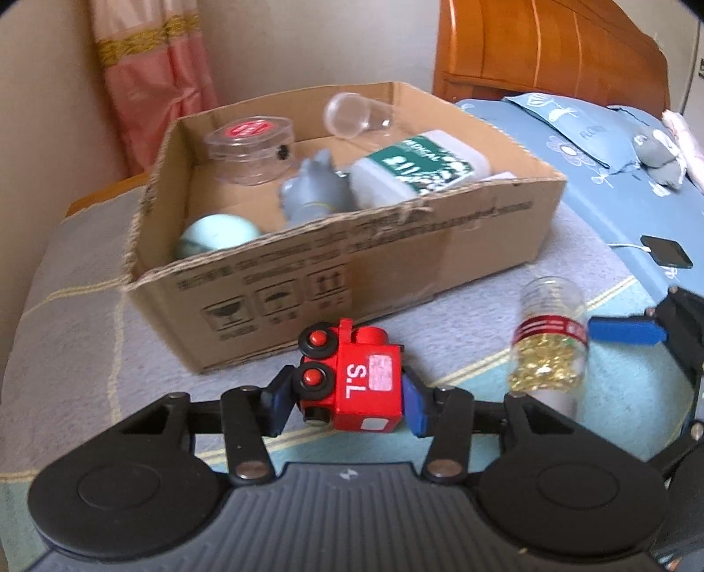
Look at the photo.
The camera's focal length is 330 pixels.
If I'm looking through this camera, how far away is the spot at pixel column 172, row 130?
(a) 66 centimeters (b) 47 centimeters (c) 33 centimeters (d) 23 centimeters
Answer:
d
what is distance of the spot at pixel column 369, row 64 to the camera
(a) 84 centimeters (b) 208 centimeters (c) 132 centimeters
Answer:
a
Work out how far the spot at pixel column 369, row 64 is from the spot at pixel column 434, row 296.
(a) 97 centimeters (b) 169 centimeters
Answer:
a
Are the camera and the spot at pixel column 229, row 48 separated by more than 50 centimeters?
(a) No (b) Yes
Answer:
b
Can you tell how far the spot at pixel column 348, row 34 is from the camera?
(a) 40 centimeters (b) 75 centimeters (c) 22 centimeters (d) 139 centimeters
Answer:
b
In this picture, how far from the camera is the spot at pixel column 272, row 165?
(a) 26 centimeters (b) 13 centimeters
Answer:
a
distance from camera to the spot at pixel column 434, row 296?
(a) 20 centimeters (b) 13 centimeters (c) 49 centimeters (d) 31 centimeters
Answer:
a
